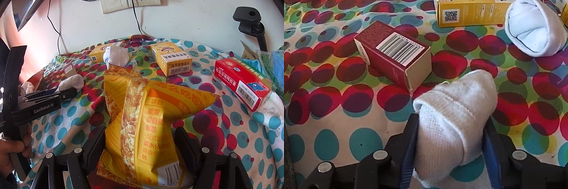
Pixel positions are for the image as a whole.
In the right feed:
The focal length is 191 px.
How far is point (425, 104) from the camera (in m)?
0.106
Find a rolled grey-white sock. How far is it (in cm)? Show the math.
Position in the image: (459, 101)
Edges: (432, 88), (475, 159)
Apparent size = √((475 - 432)² + (159 - 88)²) = 83 px
Real size ≈ 4.9 cm
Depth = focal length · real size / apparent size = 191 · 4.9 / 83 = 11.3 cm
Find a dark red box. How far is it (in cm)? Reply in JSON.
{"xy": [393, 52], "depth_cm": 13.3}
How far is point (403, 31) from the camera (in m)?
0.186
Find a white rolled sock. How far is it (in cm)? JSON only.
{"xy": [533, 30], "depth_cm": 15.6}
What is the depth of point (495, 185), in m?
0.069
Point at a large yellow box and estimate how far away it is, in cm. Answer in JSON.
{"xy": [471, 3], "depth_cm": 17.8}
